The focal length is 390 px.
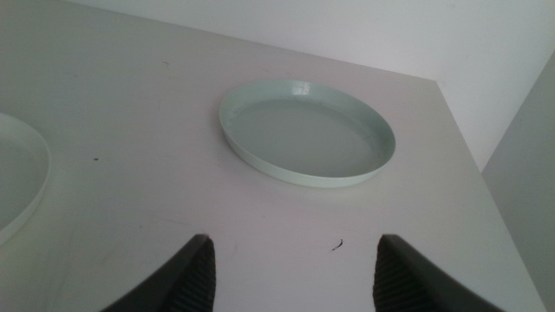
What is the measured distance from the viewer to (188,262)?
0.308 ft

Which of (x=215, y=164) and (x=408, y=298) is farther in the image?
(x=215, y=164)

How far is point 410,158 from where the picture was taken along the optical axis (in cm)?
42.1

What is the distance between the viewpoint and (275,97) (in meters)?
0.475

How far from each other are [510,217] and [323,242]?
18.18 inches

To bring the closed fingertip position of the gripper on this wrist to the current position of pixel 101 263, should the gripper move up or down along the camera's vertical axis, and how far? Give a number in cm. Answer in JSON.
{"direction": "down", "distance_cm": 3.5}

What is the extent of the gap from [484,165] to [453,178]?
13.93 inches

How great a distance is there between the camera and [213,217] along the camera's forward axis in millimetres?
301

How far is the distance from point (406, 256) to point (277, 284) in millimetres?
175

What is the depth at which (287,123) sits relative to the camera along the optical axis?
0.435 metres

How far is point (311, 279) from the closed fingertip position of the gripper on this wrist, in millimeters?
160

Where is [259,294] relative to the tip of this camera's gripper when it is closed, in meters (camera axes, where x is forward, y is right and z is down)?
(0.135, -0.015, 0.056)

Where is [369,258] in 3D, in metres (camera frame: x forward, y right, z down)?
(0.294, 0.074, 0.075)

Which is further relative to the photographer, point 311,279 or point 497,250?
point 497,250

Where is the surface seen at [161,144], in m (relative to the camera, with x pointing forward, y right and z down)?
(0.367, -0.103, -0.013)

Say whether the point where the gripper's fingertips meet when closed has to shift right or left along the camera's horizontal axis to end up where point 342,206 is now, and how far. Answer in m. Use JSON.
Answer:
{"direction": "right", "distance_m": 0.054}

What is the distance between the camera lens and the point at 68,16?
0.579 m

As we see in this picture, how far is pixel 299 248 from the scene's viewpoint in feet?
0.954

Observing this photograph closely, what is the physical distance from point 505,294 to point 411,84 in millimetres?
373

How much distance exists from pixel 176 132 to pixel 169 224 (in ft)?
0.408

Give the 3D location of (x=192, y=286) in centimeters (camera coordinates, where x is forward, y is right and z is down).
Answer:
(9.1, -1.8, 3.0)

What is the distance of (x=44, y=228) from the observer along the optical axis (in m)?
0.266

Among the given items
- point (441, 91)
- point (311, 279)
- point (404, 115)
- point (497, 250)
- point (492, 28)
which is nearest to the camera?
point (311, 279)

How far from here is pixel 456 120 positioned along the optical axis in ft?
2.148

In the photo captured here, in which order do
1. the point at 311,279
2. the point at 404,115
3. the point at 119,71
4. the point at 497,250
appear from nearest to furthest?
the point at 311,279 < the point at 497,250 < the point at 119,71 < the point at 404,115

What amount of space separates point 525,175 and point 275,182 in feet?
1.489
